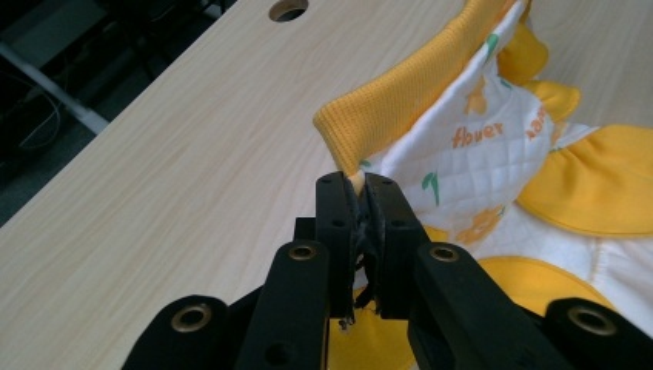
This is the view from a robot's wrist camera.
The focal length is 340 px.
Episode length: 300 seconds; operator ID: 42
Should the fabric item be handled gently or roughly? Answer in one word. Gently
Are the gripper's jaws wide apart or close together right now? The gripper's jaws are close together.
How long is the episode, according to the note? The episode is 300 seconds long.
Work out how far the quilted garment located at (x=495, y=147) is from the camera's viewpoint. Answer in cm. approximately 14.9 centimetres
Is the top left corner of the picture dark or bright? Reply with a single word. Dark
